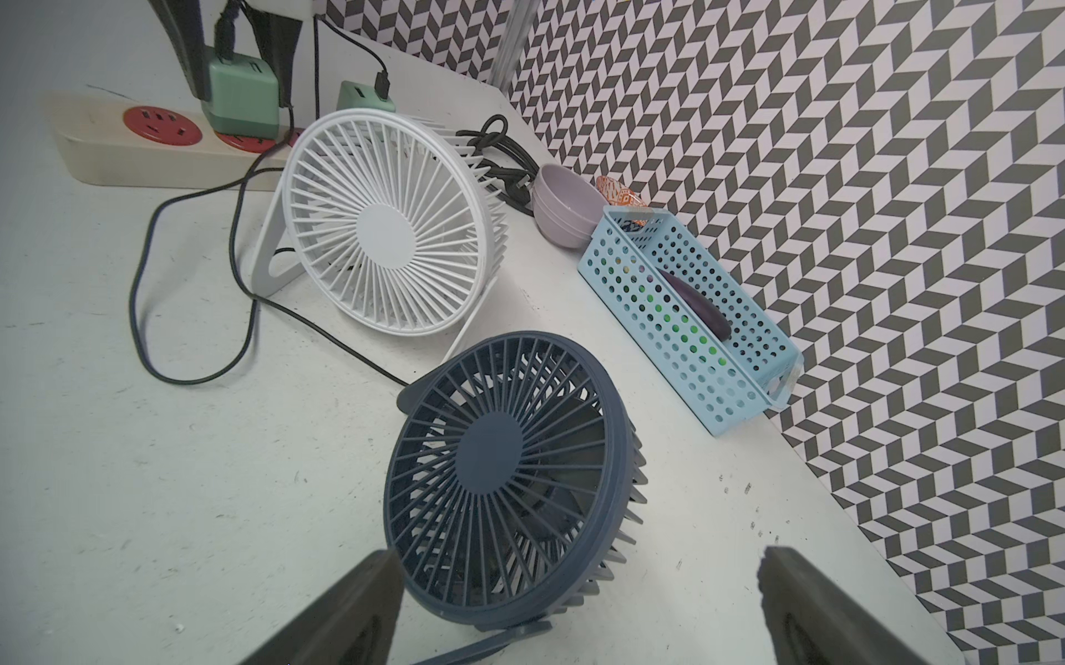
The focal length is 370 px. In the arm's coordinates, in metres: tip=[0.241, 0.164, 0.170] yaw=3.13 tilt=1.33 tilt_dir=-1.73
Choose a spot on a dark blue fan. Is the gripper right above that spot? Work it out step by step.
Dark blue fan: pixel (507, 477)
Where the gripper would land: (469, 624)
Offset right in the image ≈ 0.003 m
Offset up in the image ≈ 0.048 m
Image right, in the arm's axes = (cos(yaw), sin(yaw)) = (cos(3.13), sin(3.13)) = (-1.000, 0.012)
Image up, in the arm's axes = (-sin(yaw), cos(yaw)) = (-0.012, -1.000)
Move = offset right × image right + offset up × image up = 0.003 × (-1.000, 0.012) + 0.048 × (-0.012, -1.000) = (-0.004, -0.048) m
Goal = tip + move = (0.241, 0.164) + (-0.004, -0.048) = (0.237, 0.116) m
Length of the move = √((-0.004)² + (-0.048)²) = 0.048 m
Lined up (within 0.02 m)? 0.048 ≥ 0.02, so no
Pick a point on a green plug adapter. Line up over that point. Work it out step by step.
Green plug adapter: pixel (242, 95)
Where the gripper would land: (469, 624)
Offset right in the image ≈ -0.225 m
Offset up in the image ≈ 0.279 m
Image right, in the arm's axes = (cos(yaw), sin(yaw)) = (cos(3.13), sin(3.13)) = (-1.000, 0.012)
Image up, in the arm's axes = (-sin(yaw), cos(yaw)) = (-0.012, -1.000)
Move = offset right × image right + offset up × image up = -0.225 × (-1.000, 0.012) + 0.279 × (-0.012, -1.000) = (0.222, -0.282) m
Goal = tip + move = (0.241, 0.164) + (0.222, -0.282) = (0.463, -0.118) m
Length of the move = √(0.222² + (-0.282)²) = 0.359 m
Already lined up (within 0.02 m)? 0.359 ≥ 0.02, so no
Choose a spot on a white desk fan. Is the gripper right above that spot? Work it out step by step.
White desk fan: pixel (385, 224)
Where the gripper would land: (469, 624)
Offset right in the image ≈ -0.093 m
Offset up in the image ≈ 0.180 m
Image right, in the arm's axes = (cos(yaw), sin(yaw)) = (cos(3.13), sin(3.13)) = (-1.000, 0.012)
Image up, in the arm's axes = (-sin(yaw), cos(yaw)) = (-0.012, -1.000)
Move = offset right × image right + offset up × image up = -0.093 × (-1.000, 0.012) + 0.180 × (-0.012, -1.000) = (0.091, -0.181) m
Goal = tip + move = (0.241, 0.164) + (0.091, -0.181) = (0.332, -0.017) m
Length of the move = √(0.091² + (-0.181)²) = 0.203 m
Lined up (within 0.02 m)? 0.203 ≥ 0.02, so no
